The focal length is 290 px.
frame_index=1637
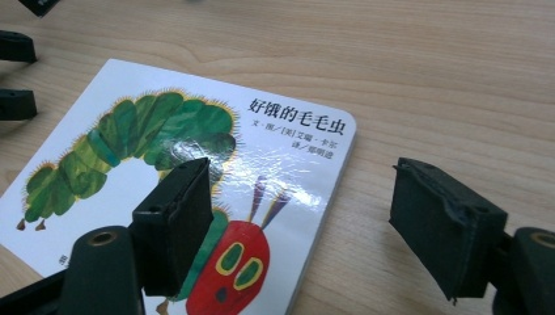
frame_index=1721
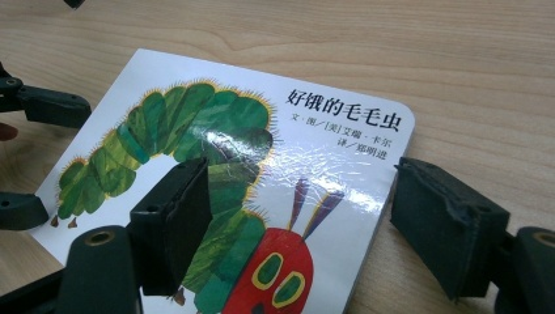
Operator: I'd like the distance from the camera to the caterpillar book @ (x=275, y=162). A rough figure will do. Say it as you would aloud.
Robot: One hundred twenty-two millimetres
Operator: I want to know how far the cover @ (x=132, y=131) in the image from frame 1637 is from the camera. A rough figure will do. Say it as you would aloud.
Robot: One hundred sixty-two millimetres
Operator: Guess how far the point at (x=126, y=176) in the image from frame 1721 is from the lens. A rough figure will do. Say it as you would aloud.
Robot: One hundred forty-five millimetres
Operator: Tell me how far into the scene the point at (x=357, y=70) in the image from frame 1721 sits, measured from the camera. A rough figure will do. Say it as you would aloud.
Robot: One hundred forty-three millimetres
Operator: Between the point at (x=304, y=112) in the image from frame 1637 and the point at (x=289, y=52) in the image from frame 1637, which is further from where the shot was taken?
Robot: The point at (x=289, y=52) in the image from frame 1637
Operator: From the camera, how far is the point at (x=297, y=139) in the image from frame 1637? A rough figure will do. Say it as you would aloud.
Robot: One hundred thirty-six millimetres
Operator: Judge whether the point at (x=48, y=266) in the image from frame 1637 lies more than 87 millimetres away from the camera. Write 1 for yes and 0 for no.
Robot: 1
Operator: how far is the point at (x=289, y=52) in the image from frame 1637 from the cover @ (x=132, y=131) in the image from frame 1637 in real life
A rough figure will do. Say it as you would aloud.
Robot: One hundred five millimetres
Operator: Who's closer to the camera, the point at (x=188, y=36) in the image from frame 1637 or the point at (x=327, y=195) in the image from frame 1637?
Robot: The point at (x=327, y=195) in the image from frame 1637
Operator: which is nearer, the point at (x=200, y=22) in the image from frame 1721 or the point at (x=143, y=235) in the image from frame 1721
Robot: The point at (x=143, y=235) in the image from frame 1721
